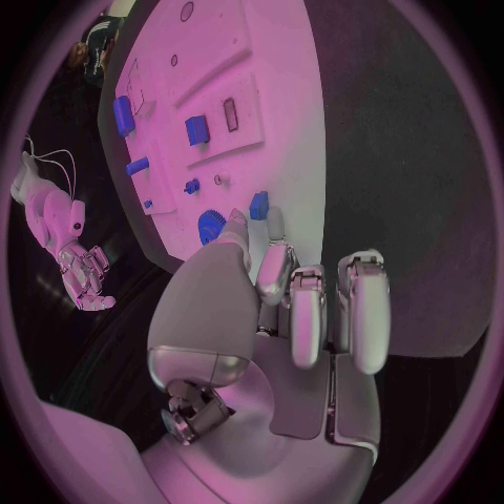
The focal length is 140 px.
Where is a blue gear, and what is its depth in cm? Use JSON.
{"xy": [210, 223], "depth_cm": 18.9}
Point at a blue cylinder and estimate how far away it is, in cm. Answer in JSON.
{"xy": [139, 165], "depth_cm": 17.1}
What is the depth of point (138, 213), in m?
0.36
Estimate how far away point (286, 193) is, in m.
0.14
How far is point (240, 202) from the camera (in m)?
0.16
